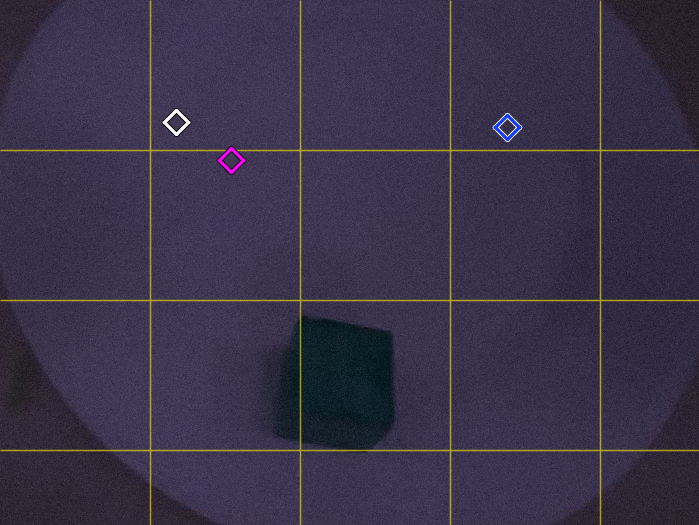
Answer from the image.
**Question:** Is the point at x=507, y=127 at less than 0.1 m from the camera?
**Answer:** No

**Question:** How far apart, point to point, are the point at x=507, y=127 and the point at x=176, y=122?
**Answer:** It's about 0.095 m.

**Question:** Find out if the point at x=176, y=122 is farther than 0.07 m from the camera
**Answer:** Yes

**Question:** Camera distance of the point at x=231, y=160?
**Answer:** It's roughly 0.152 m from the lens.

